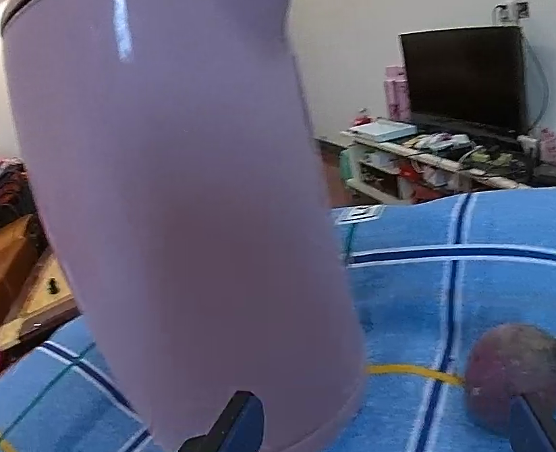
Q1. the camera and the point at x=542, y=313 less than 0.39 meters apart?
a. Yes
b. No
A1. a

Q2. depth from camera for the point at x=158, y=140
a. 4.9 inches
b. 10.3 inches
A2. a

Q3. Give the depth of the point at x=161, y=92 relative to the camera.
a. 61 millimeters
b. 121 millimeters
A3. b

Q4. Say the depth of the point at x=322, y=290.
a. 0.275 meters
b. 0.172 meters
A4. b

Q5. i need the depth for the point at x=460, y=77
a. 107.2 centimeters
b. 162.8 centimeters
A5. b

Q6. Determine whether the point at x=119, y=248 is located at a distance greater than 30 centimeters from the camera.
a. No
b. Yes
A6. a

